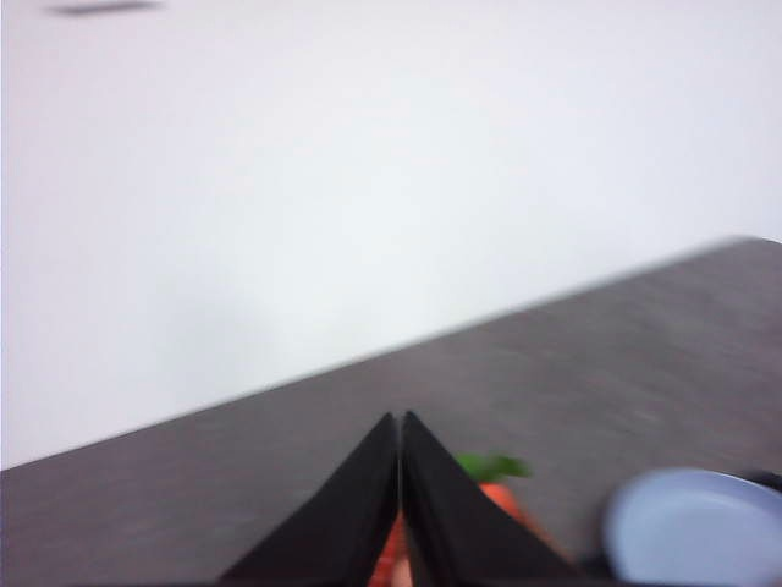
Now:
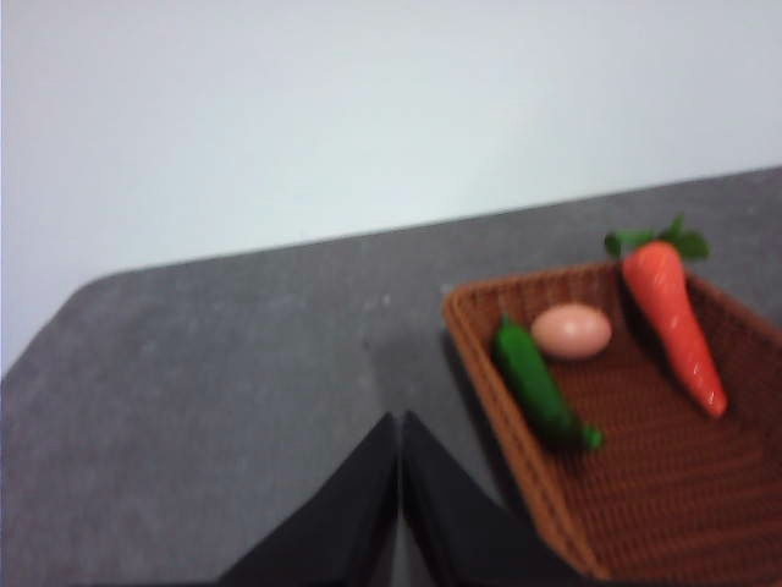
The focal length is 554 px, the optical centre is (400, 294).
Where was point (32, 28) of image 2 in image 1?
out of view
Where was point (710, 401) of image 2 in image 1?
out of view
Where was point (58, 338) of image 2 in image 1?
out of view
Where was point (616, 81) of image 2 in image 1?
[437, 243]
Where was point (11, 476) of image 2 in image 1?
out of view
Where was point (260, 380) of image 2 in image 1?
out of view
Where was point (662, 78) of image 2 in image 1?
[476, 236]
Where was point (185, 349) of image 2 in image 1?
out of view
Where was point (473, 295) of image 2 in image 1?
hidden
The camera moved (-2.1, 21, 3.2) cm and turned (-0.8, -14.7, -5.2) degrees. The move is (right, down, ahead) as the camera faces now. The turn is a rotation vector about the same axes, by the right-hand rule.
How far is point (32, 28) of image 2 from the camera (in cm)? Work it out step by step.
Same point in image 1: out of view, so can't triangulate
Depth by eye: about 61.0 cm
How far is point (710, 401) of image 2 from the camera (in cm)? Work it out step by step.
Same point in image 1: out of view, so can't triangulate
Depth by eye: about 35.9 cm
